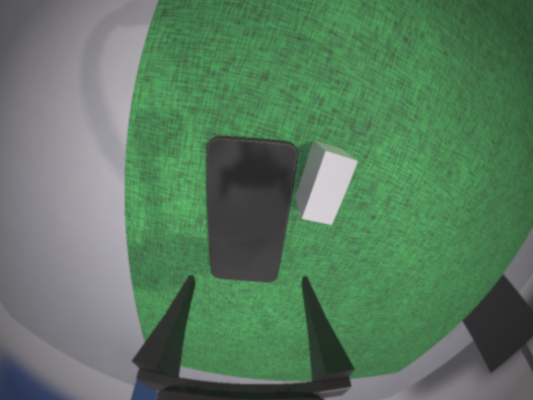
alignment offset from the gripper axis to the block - 5.0 centimeters right; 5.1 centimeters up
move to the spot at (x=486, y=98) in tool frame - 24.2 centimeters right; 14.3 centimeters up; 7.3 centimeters forward
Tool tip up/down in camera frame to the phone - Up
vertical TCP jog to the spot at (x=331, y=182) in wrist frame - 5.1 centimeters up
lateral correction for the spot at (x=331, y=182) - Right
